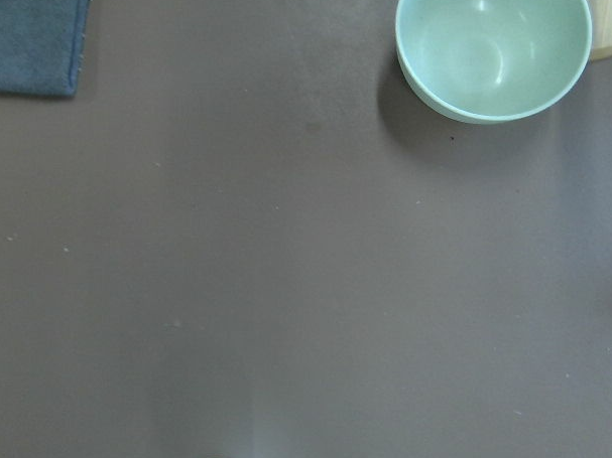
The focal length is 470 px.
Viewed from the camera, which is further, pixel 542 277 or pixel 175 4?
pixel 175 4

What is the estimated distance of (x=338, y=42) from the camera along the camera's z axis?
0.376 meters

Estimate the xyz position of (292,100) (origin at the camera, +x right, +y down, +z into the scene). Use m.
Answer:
(-0.011, -0.103, 0.372)

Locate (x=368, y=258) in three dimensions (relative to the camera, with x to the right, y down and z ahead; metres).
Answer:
(0.048, 0.023, 0.361)

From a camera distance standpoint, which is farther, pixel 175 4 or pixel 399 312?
pixel 175 4

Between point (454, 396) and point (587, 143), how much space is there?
0.223 metres

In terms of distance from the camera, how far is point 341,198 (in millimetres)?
365

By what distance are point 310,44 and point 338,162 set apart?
0.100 metres

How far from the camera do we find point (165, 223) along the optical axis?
365 millimetres

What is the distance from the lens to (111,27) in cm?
38.0

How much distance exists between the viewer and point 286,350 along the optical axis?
356 millimetres

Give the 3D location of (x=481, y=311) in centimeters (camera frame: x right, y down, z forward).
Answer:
(13.4, 6.3, 35.6)

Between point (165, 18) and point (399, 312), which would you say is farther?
point (165, 18)

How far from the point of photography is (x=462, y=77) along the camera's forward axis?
0.363m

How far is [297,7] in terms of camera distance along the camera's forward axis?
0.379 m

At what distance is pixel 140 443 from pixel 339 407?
0.152m

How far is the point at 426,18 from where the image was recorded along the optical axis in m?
0.352

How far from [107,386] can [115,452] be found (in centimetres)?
4.9

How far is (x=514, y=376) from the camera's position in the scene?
1.155 feet

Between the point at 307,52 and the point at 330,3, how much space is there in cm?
4.6

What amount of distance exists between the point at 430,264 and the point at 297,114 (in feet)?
0.516
